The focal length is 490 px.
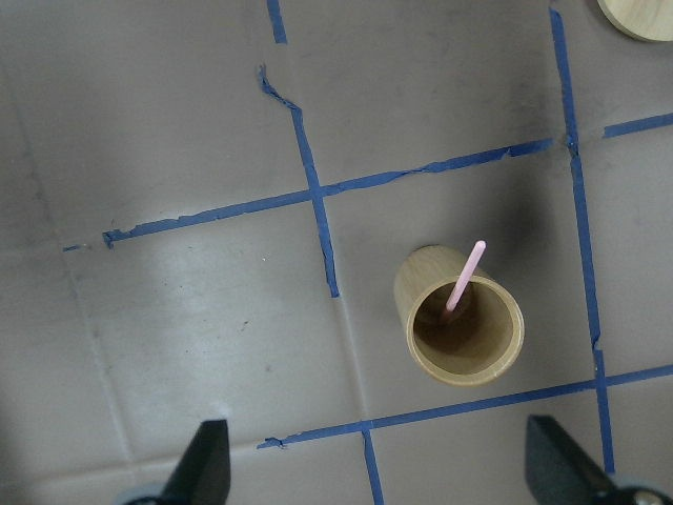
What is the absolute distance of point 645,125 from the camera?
432 millimetres

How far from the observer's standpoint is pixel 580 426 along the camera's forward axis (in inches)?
19.15

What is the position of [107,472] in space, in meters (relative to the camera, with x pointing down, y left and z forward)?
(0.235, 0.247, 0.509)

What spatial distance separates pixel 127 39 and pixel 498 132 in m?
0.34

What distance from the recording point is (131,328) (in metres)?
0.48

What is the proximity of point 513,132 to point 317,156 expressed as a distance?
0.18m

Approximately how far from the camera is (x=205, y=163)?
448 mm

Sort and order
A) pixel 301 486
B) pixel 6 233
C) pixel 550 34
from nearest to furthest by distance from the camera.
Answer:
pixel 550 34 → pixel 6 233 → pixel 301 486

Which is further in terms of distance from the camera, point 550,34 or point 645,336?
point 645,336

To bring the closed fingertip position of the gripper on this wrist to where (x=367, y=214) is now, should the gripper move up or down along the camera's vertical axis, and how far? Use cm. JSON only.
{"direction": "up", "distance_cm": 9.3}

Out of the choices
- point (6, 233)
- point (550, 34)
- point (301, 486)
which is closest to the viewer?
point (550, 34)

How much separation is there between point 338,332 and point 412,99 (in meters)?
0.23

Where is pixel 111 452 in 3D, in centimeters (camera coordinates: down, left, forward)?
(21.2, 24.1, 50.5)

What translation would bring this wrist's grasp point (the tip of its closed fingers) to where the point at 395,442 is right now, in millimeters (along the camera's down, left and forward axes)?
(137, -43, 335)

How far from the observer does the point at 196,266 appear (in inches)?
18.34

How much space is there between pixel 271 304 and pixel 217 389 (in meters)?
0.11

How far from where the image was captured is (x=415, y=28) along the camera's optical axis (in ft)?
1.39

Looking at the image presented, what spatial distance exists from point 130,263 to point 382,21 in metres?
0.32

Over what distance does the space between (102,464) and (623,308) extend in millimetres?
548

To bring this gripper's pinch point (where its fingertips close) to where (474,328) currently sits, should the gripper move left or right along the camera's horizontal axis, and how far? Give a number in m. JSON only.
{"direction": "right", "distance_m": 0.102}

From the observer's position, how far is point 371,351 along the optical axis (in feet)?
1.56

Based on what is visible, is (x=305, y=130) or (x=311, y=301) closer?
(x=305, y=130)

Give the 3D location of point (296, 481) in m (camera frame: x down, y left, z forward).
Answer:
(0.242, 0.049, 0.506)

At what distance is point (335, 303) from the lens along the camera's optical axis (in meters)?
0.47

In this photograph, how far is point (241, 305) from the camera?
472 mm

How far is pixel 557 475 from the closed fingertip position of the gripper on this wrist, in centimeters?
5.7

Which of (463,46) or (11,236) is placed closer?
(463,46)
